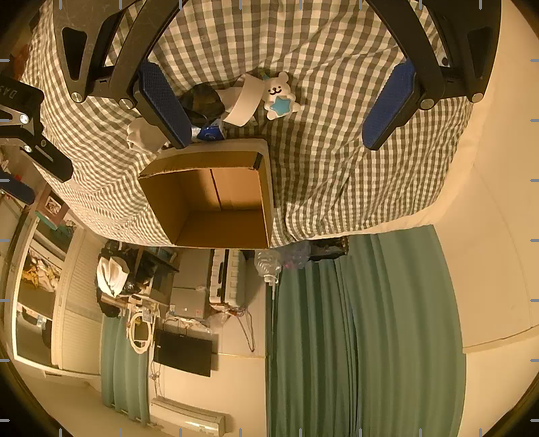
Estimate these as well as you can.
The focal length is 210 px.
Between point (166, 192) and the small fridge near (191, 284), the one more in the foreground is point (166, 192).
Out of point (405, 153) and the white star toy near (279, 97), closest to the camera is the white star toy near (279, 97).
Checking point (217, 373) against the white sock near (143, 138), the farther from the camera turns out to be point (217, 373).
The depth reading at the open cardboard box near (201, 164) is 28.7 cm.
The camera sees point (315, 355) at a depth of 174.3 cm.
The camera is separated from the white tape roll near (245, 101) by 25.5 cm.
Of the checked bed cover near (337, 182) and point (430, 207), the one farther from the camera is point (430, 207).
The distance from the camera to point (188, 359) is 164.4 cm.
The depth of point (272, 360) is 177.8 cm.
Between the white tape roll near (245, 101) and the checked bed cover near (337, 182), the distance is 25.7 cm.
